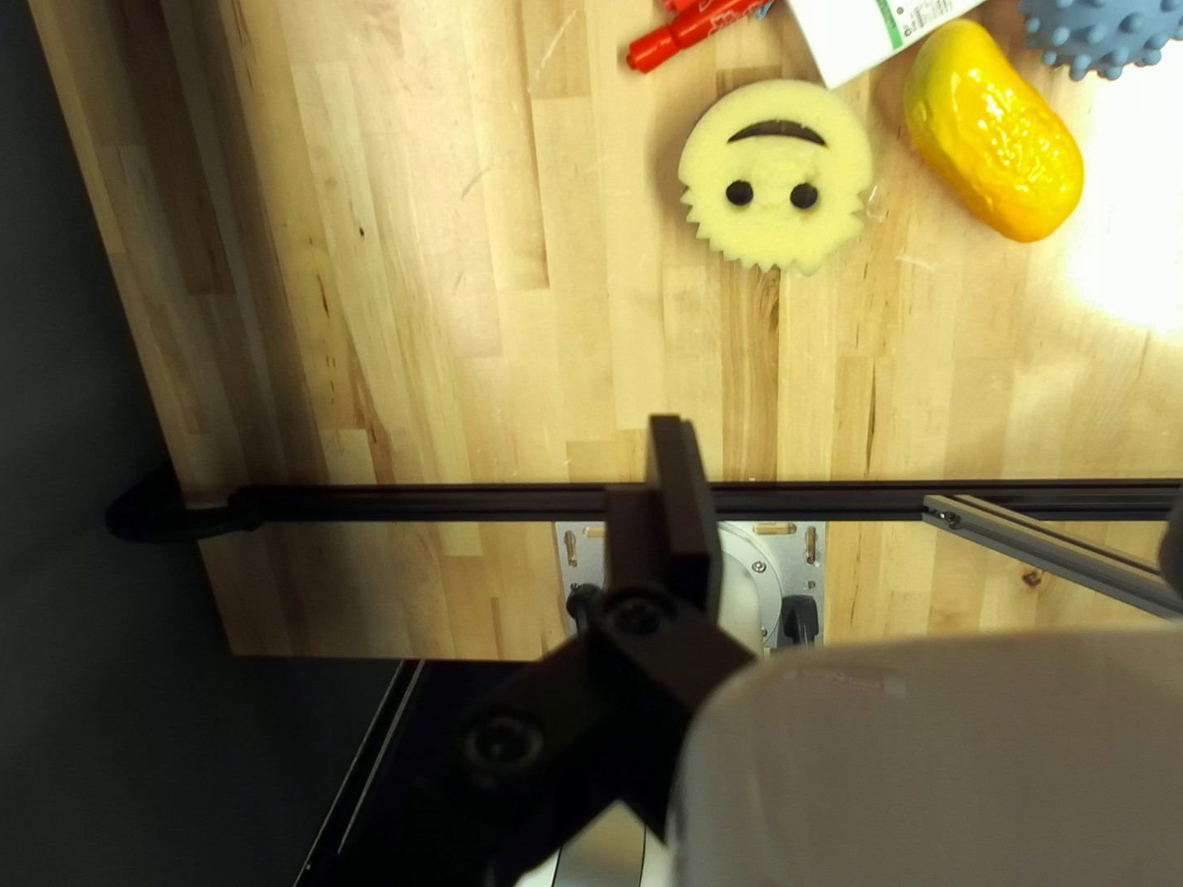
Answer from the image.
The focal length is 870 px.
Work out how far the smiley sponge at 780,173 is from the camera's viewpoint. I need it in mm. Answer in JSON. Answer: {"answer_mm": 470}
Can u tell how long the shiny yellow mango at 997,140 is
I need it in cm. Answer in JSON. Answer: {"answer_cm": 11.4}
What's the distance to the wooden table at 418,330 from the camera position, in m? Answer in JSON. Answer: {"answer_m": 0.575}
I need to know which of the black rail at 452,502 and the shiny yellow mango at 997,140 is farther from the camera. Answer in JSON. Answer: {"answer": "black rail"}
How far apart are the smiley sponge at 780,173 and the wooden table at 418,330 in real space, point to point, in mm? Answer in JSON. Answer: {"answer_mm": 249}
